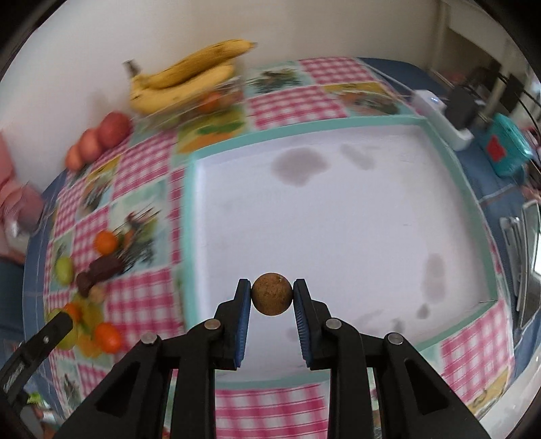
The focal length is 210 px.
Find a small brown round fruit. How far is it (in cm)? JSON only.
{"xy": [272, 295], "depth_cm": 10.6}
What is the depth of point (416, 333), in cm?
13.6
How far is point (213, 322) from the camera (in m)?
0.07
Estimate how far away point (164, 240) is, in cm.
21.2
